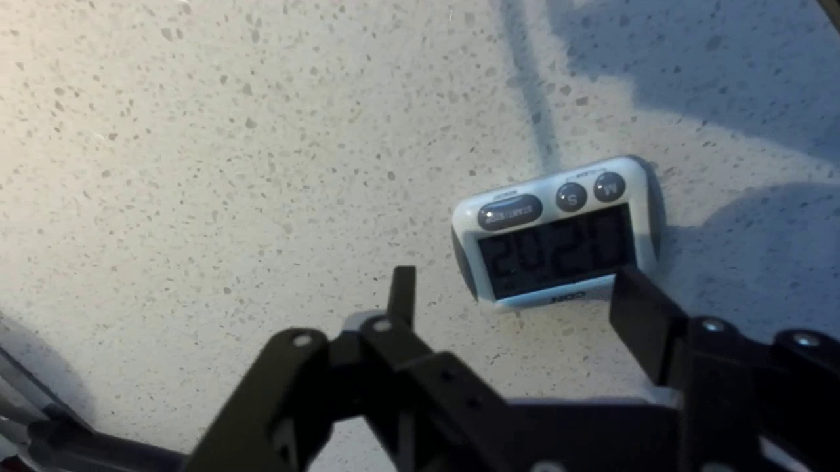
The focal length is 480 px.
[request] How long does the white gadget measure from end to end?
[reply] Around 88 mm, longest side.
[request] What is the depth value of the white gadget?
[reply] About 206 mm.
